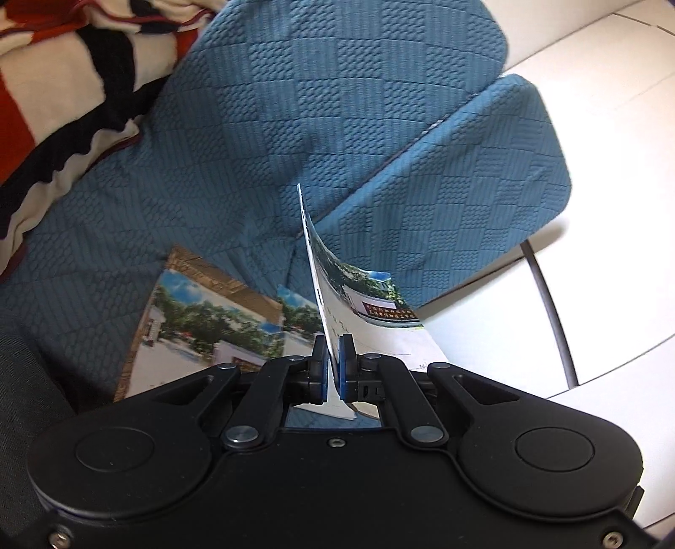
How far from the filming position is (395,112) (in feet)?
1.445

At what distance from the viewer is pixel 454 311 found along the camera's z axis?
2.647 ft

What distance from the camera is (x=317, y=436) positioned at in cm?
6.0

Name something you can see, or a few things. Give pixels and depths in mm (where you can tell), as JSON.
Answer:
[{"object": "dark thin bar", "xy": [553, 316], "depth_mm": 595}, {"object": "thin booklet", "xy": [358, 304]}, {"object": "blue sofa cover", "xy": [253, 169], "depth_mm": 508}]

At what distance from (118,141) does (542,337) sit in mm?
904

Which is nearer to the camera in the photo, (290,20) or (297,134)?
(290,20)

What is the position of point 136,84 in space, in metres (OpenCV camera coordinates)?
(-0.274, -0.250, 0.312)

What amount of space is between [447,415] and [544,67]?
1.386 meters

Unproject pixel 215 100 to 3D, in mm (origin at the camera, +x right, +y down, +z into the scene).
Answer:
(-188, -259, 415)

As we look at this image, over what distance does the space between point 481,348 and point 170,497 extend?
786 mm

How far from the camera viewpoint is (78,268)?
0.899 ft

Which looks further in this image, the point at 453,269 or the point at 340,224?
the point at 453,269

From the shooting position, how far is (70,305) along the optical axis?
251mm

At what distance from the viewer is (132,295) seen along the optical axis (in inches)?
12.57

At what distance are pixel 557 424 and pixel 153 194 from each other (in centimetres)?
49.8

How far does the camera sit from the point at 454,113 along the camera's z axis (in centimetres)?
43.3

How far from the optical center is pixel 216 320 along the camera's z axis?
0.353 m

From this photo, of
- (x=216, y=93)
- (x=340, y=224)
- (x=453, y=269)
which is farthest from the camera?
(x=453, y=269)
